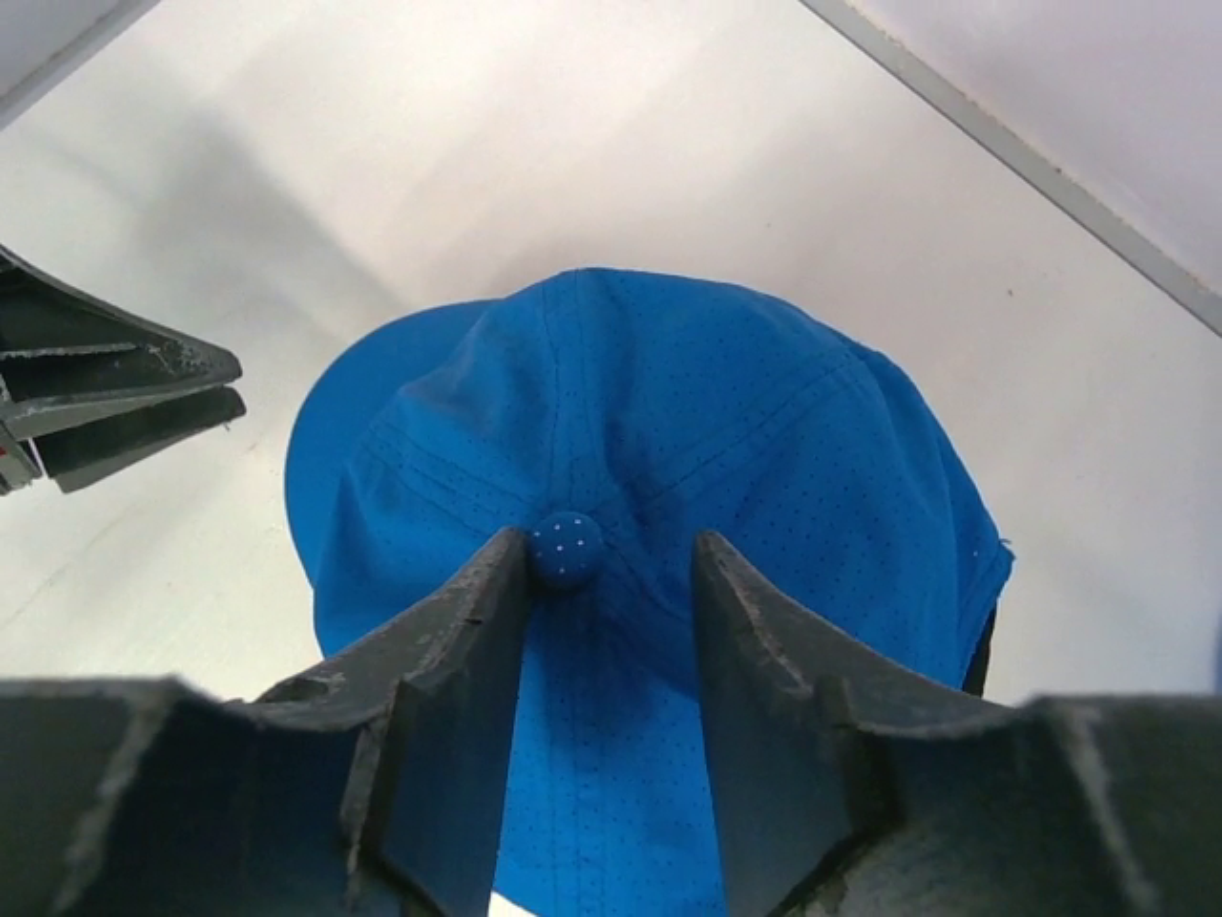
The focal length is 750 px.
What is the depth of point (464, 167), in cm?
45.2
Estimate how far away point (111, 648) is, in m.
0.388
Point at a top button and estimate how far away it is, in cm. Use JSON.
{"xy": [569, 549], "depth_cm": 14.9}
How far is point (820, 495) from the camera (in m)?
0.170
